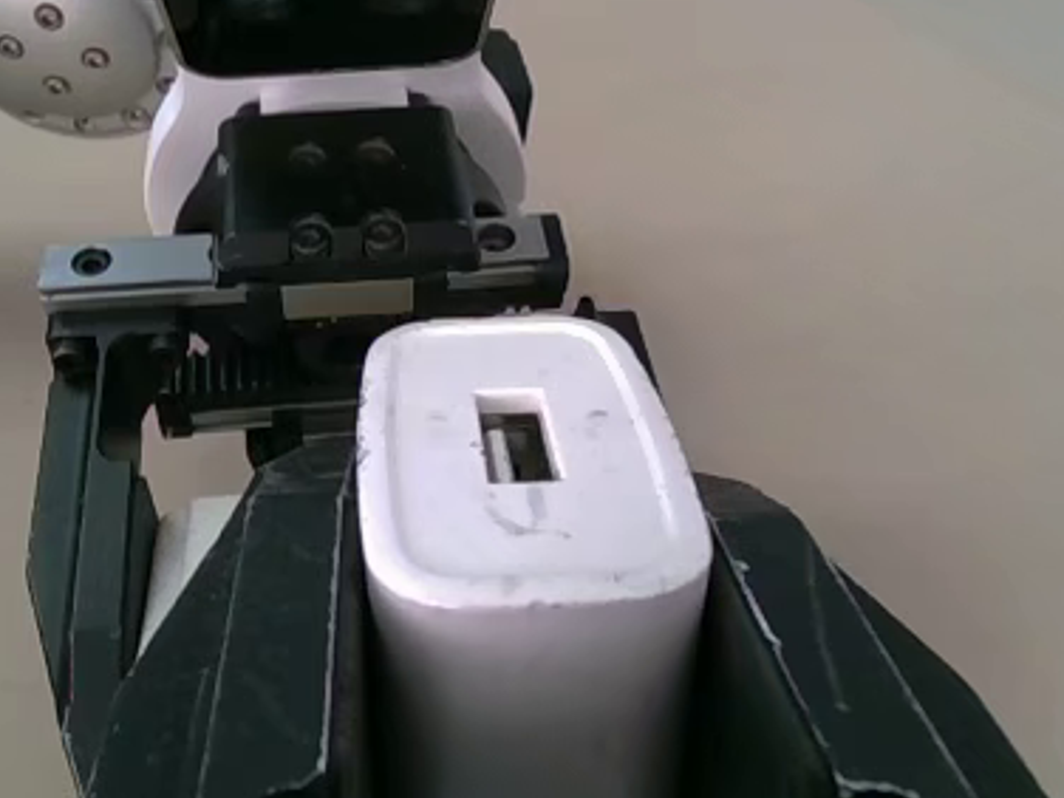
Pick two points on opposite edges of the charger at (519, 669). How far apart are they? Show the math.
Physical span ≈ 2.0 cm
Edges: (380, 669), (689, 669)
Span in pixels = 689 - 380 = 309 px
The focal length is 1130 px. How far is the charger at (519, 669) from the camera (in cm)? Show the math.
Distance from the camera = focal length · physical span / span in pixels = 1130 · 2.0 / 309 = 7.3 cm
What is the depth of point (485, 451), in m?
0.082
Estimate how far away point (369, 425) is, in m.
0.083
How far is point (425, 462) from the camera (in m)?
0.078
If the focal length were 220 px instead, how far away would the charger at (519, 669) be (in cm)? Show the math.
Distance from the camera = focal length · physical span / span in pixels = 220 · 2.0 / 309 = 1.4 cm
